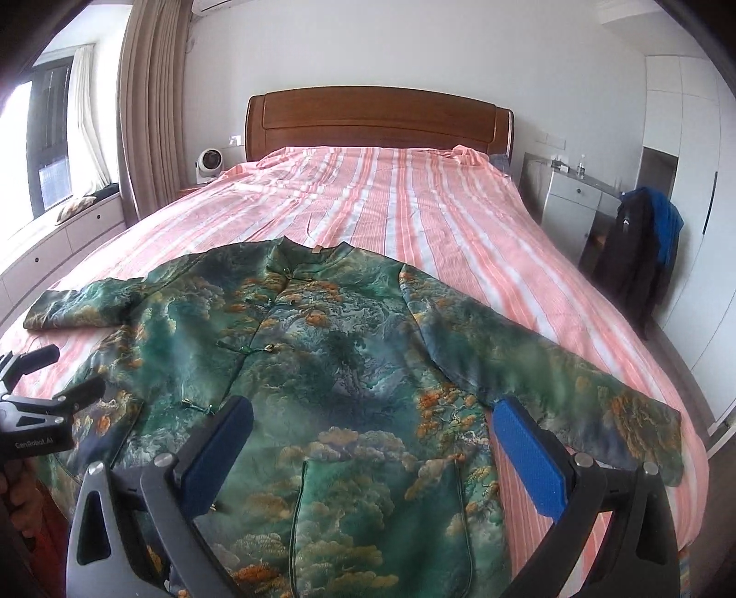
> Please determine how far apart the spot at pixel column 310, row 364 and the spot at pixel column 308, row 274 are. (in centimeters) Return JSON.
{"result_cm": 21}
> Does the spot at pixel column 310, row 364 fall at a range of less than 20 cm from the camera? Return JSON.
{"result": false}
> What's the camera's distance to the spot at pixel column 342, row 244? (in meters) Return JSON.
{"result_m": 0.55}
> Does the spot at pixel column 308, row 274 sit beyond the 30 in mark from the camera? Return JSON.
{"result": false}
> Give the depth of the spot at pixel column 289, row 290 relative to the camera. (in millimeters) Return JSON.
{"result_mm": 414}
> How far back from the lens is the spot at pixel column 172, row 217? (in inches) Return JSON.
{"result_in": 30}
